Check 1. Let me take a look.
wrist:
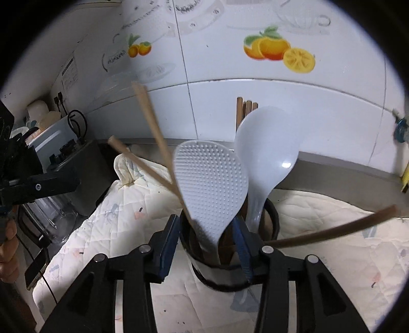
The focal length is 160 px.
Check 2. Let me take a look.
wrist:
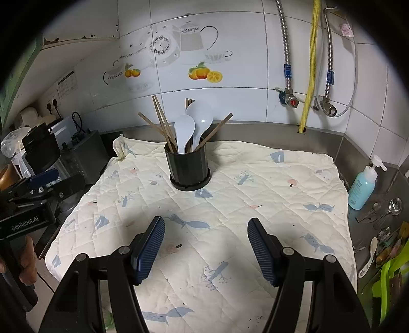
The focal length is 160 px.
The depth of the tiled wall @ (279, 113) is 423 mm.
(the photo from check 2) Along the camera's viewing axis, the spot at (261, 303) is 182 mm out.
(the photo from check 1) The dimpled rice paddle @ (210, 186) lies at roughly 130 mm from the camera.
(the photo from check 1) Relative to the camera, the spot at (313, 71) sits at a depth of 136 mm.
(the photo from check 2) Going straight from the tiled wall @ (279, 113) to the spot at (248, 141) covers 140 mm.
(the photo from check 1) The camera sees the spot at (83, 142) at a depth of 309 mm.
